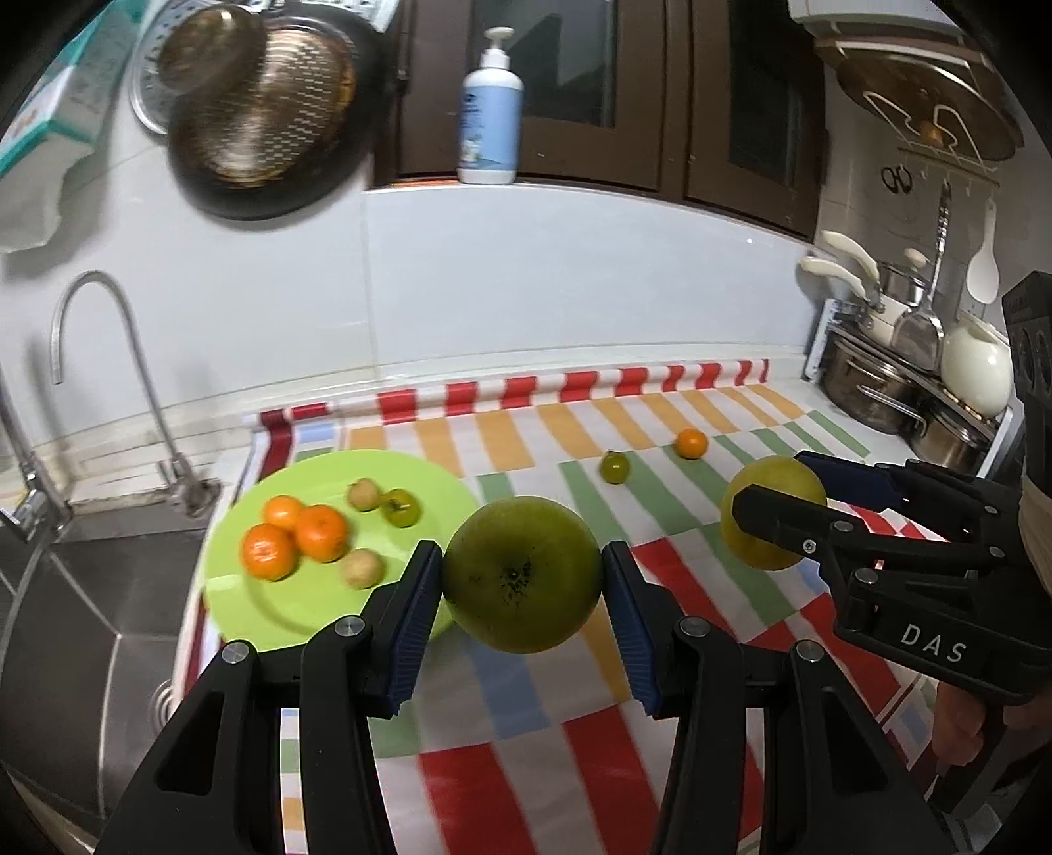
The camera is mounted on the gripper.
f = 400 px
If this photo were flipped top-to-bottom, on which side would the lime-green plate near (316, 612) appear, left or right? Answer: left
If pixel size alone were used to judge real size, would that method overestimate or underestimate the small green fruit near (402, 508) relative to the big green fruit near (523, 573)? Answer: underestimate
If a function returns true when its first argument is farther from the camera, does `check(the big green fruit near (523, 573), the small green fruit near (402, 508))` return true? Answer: no
